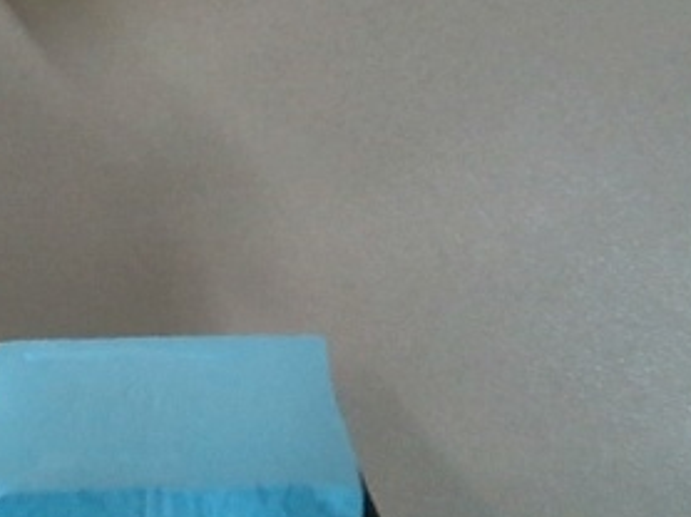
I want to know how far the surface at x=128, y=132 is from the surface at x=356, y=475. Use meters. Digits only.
0.118

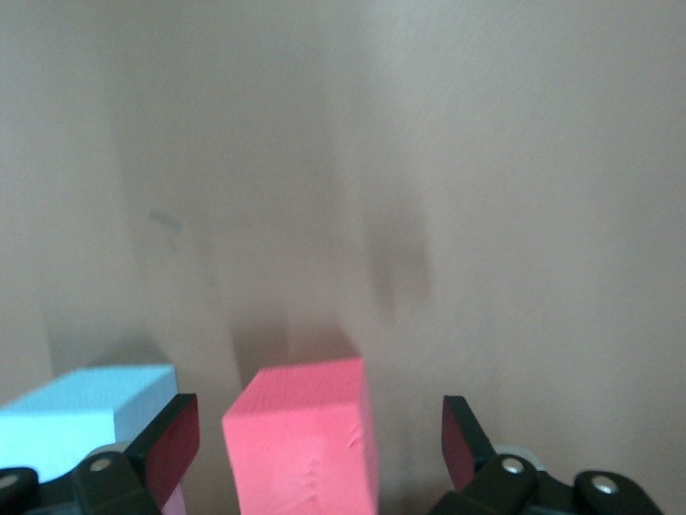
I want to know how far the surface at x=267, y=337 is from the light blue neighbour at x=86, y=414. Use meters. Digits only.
0.091

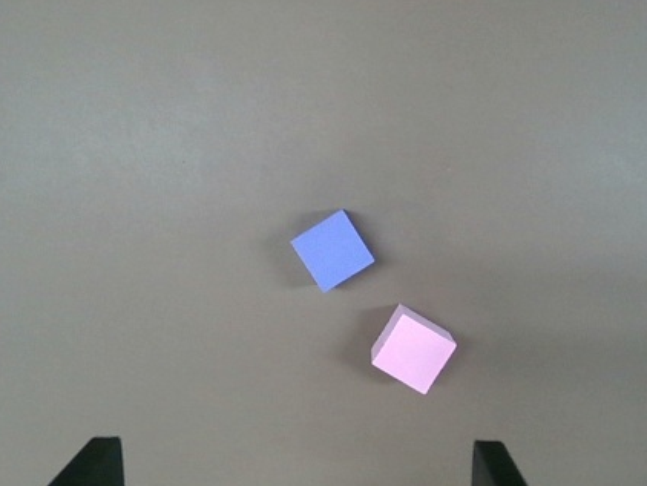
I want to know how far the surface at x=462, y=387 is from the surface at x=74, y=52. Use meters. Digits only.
0.552

